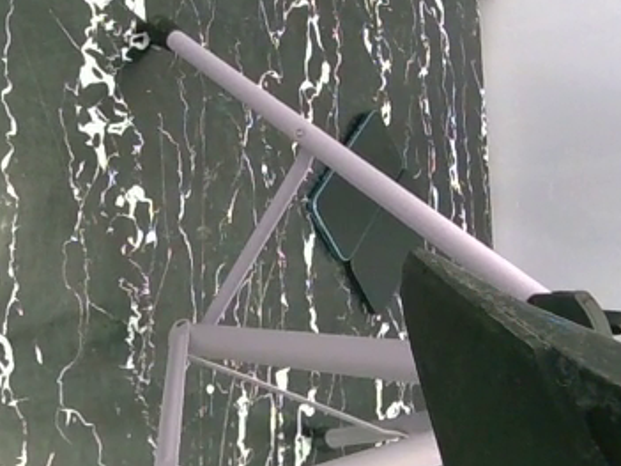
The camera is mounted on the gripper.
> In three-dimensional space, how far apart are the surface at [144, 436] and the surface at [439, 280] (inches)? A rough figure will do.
That's roughly 14 in.
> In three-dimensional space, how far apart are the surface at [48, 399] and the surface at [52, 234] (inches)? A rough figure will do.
That's roughly 4 in.
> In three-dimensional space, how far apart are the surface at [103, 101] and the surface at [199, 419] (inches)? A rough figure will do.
That's roughly 9 in.
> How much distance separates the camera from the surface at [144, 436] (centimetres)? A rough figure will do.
Around 44 cm.
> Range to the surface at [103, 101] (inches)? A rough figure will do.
Close to 17 in.
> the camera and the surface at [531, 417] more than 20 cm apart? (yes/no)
no
